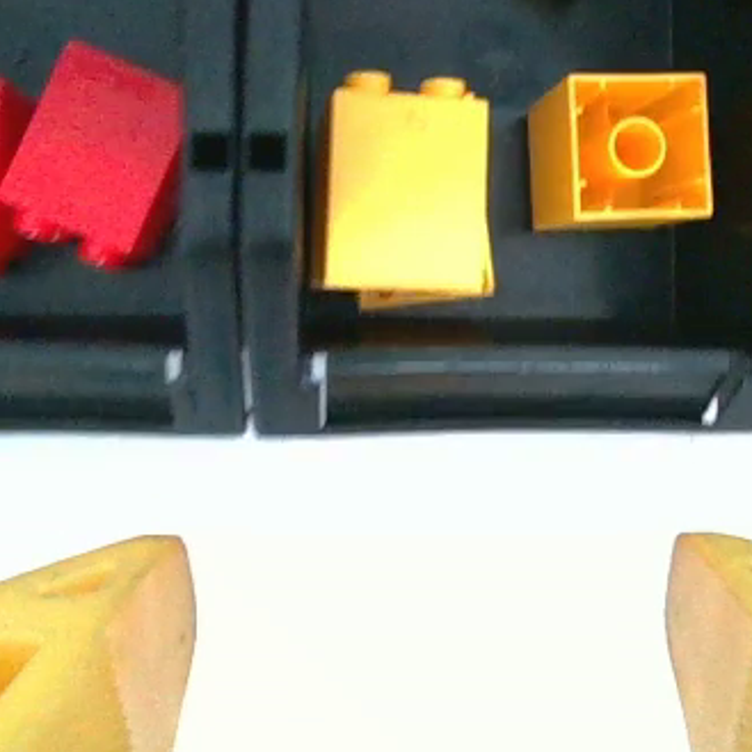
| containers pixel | (225, 37) |
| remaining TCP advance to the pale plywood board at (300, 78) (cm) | can't see any pale plywood board |
